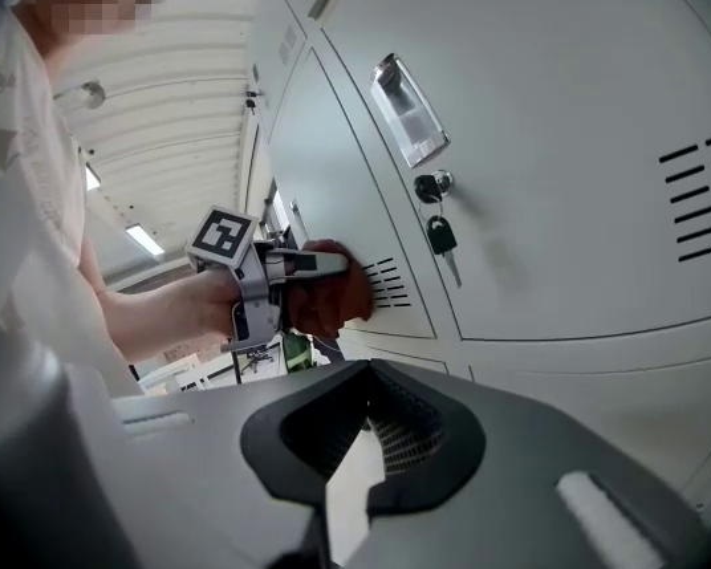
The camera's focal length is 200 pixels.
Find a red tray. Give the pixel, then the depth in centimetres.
Not in frame.
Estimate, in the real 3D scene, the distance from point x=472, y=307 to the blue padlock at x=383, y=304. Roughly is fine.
Not visible.
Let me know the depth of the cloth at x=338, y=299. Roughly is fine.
26 centimetres.
